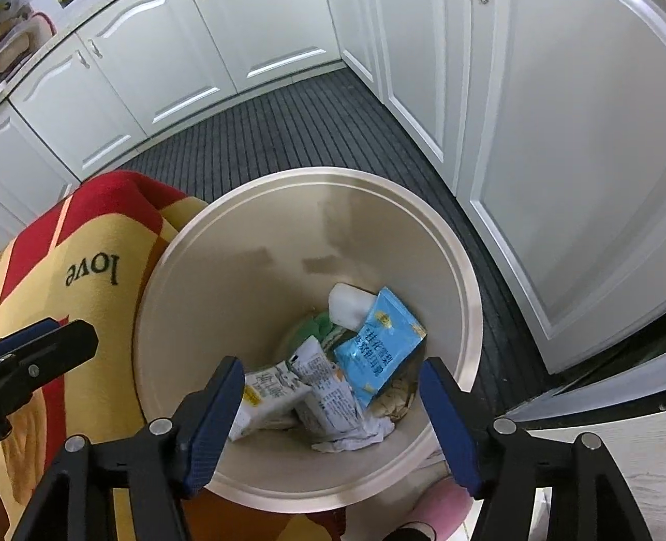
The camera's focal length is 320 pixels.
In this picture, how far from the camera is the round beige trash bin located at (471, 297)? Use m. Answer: 0.188 m
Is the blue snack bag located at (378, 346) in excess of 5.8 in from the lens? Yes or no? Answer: yes
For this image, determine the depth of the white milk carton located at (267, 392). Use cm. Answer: 28.0 cm
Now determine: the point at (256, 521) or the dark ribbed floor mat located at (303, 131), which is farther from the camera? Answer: the dark ribbed floor mat located at (303, 131)
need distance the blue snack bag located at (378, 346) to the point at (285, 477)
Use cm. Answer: 18.1 cm
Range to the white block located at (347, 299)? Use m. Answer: 0.389 m
